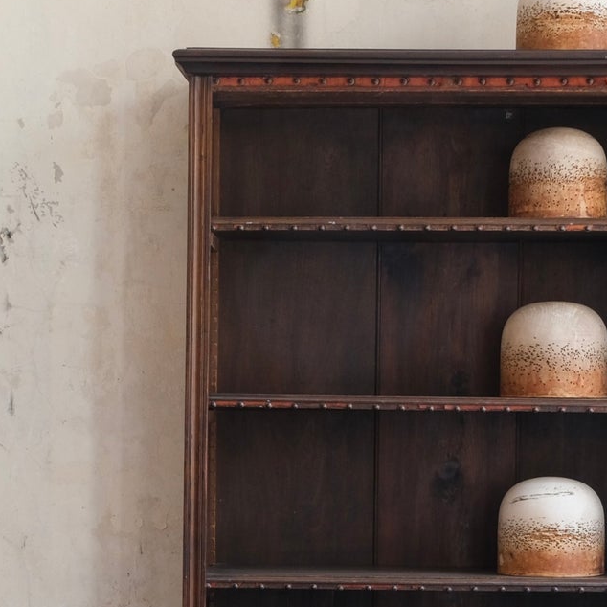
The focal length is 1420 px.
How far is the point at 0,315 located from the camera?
144 inches

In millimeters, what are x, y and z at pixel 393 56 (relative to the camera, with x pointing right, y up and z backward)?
(200, 550, -3262)

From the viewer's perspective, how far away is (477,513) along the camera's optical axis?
11.6 ft

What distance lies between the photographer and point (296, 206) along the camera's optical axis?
11.9 ft

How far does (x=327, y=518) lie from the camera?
3.56 meters

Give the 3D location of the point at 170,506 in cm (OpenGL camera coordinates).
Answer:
(-34, -52, -362)

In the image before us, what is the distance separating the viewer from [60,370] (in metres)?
3.65

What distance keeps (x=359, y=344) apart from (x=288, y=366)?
0.19m

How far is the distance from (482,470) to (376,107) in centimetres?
94

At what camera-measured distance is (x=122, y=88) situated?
370cm

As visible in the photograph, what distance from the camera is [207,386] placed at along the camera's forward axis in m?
3.27

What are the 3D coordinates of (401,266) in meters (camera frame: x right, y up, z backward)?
(0.25, 0.09, -3.61)

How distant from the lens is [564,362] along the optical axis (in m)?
3.27

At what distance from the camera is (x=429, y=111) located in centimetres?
364

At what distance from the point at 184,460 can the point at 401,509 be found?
61 cm

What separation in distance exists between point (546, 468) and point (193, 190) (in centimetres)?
112

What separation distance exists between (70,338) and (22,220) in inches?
12.8

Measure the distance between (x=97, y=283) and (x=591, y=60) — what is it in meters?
1.34
